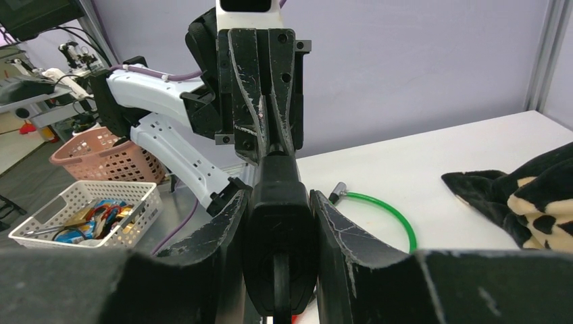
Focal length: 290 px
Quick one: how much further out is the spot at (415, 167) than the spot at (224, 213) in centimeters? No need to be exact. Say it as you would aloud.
Fifty-seven centimetres.
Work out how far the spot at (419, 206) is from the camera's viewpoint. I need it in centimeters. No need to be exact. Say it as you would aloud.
Fifty-eight centimetres.
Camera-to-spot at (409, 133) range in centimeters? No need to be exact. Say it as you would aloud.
Eighty-three centimetres.
